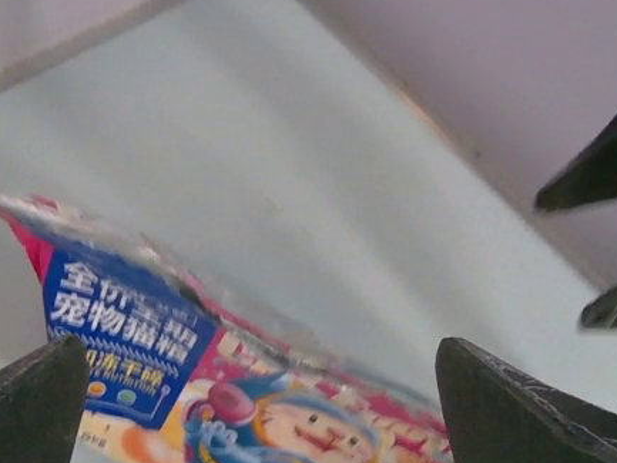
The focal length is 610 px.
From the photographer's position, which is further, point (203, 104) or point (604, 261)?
point (604, 261)

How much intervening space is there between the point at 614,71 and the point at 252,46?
1.351 feet

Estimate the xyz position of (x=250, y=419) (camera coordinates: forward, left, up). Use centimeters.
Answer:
(36.9, 3.6, -11.6)

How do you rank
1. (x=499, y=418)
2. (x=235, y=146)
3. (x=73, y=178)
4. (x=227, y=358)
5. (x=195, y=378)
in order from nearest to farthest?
(x=499, y=418) < (x=227, y=358) < (x=195, y=378) < (x=73, y=178) < (x=235, y=146)

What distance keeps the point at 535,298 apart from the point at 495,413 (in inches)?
26.26

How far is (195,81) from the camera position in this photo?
713 mm

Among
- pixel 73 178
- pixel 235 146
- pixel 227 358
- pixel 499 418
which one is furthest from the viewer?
pixel 235 146

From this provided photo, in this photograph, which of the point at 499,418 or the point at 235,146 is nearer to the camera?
the point at 499,418

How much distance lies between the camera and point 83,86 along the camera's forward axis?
2.157 ft

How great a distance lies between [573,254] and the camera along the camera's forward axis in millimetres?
803

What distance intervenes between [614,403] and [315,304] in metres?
0.370

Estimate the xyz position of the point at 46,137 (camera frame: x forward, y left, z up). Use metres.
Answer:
(0.613, 0.268, 0.095)

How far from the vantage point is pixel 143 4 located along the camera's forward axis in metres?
0.739

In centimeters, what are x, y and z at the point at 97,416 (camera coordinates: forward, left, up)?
(38.9, 14.0, -12.3)

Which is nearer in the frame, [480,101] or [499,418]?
[499,418]

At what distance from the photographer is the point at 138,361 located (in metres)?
0.362

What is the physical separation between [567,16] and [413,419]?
55.8cm

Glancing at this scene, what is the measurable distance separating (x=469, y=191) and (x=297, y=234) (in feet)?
0.805

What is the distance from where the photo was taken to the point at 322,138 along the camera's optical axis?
73.6cm

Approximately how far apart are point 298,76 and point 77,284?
1.655 feet

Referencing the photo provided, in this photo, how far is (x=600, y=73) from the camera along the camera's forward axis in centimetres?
71.9

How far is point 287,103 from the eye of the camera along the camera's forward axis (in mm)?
743

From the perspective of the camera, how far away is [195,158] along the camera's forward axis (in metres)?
0.663
